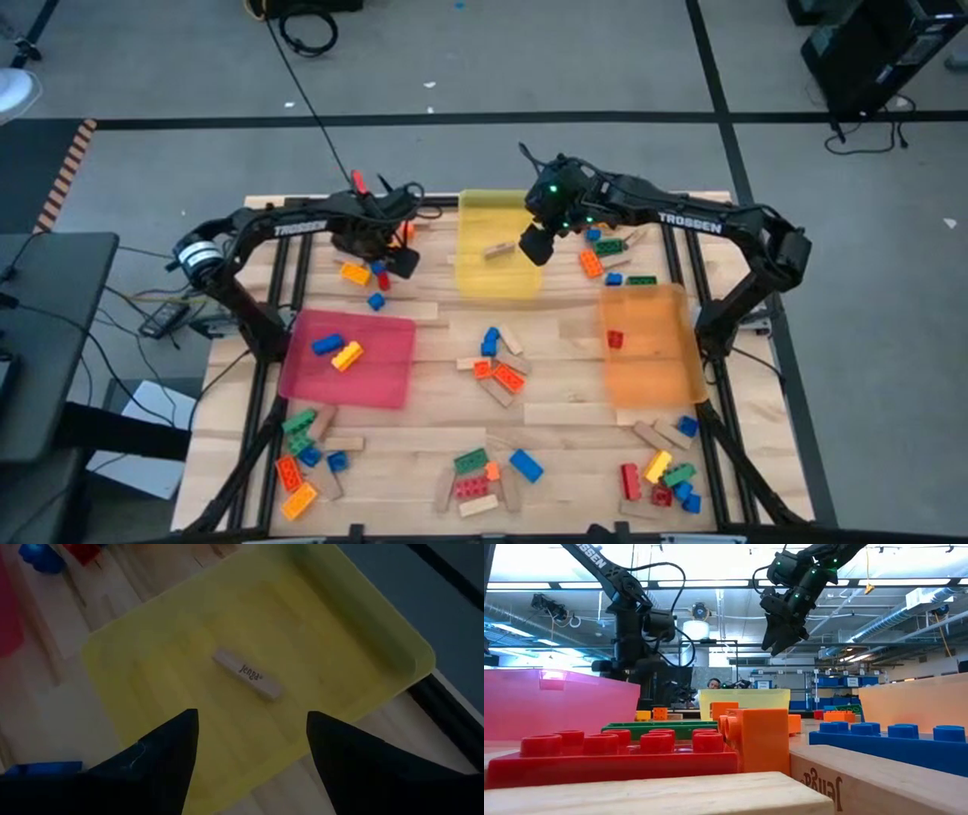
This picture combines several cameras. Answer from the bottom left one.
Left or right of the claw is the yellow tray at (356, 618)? Right
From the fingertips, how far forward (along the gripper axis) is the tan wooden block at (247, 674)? Approximately 14.2 cm
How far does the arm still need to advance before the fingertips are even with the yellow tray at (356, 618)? Approximately 17.5 cm
